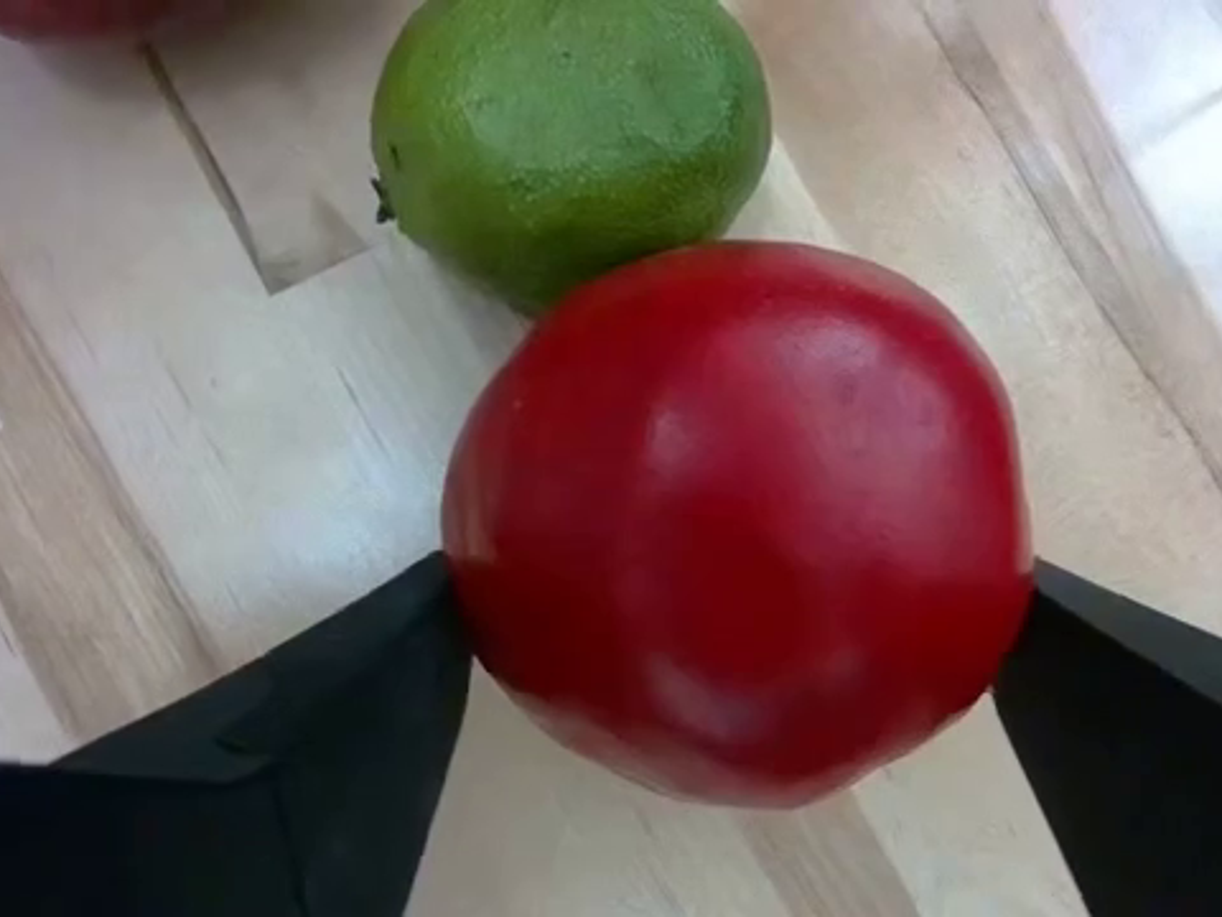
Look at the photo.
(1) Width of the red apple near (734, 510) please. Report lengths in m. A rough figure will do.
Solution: Around 0.06 meters
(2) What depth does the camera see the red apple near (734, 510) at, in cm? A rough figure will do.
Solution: Around 8 centimeters
